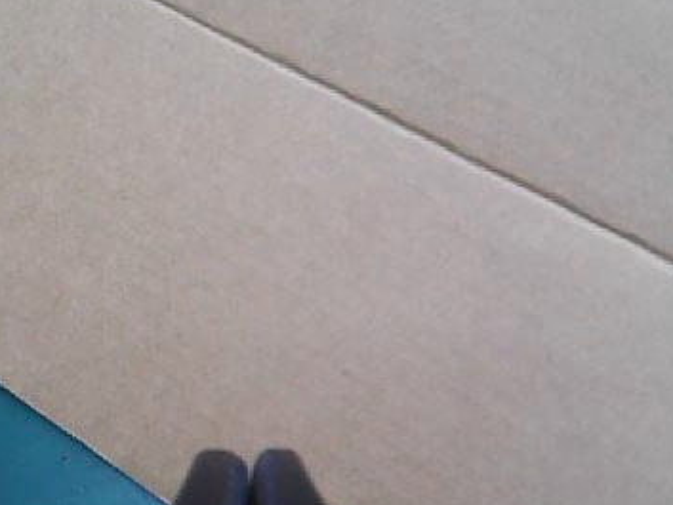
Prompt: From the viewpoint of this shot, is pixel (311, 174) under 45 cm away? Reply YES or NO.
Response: YES

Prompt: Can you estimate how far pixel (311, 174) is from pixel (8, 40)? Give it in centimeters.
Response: approx 9 cm

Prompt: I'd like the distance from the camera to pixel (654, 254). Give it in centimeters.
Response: 22 cm, roughly.

